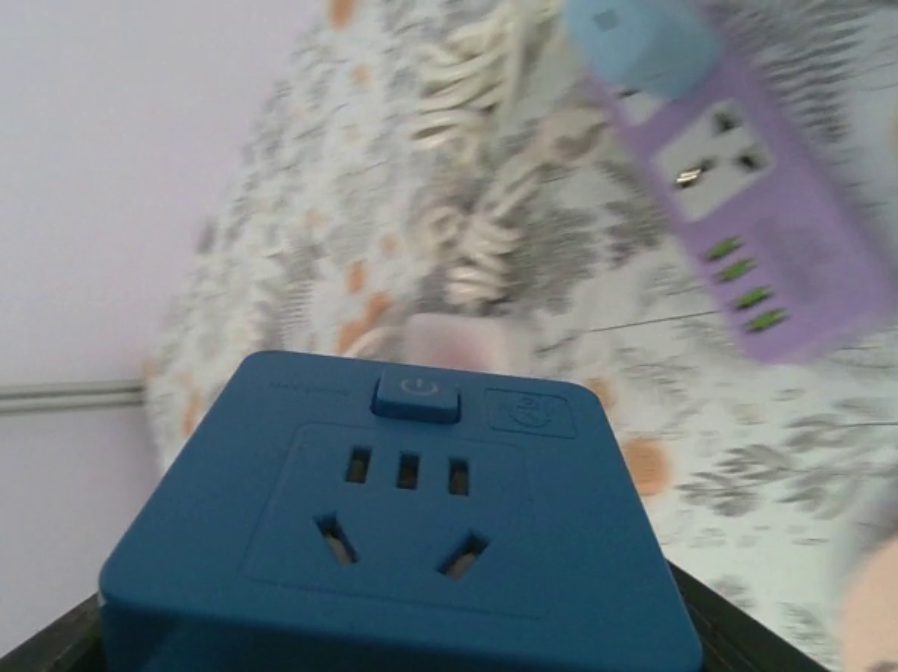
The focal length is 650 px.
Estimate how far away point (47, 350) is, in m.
0.809
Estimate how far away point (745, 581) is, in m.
0.268
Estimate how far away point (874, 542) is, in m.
0.231
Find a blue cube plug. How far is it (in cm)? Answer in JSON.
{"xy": [386, 566], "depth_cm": 7.0}
